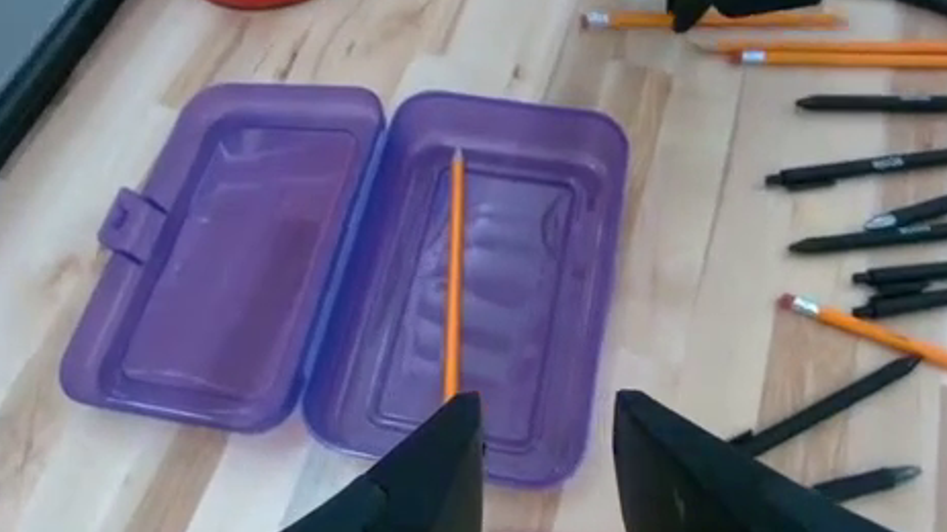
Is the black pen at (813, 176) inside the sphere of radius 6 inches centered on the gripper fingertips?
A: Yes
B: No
B

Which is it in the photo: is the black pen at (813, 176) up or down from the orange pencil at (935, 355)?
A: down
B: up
B

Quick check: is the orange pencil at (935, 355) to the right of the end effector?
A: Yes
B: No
A

